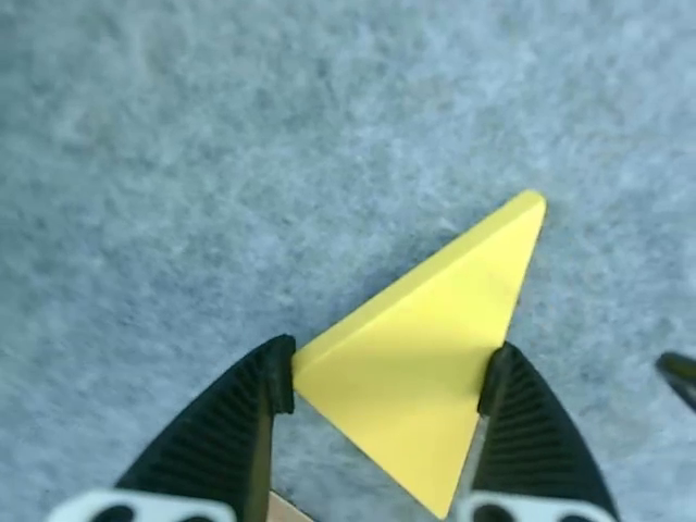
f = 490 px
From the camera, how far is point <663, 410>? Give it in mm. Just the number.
134
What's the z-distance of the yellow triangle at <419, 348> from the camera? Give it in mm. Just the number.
110
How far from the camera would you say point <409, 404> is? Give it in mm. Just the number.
117
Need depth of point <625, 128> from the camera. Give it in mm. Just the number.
101
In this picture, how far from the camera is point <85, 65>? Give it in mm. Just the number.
96
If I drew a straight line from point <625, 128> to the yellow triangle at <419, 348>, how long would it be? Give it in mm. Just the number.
63
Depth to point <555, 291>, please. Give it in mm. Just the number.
118
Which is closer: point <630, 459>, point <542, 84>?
point <542, 84>
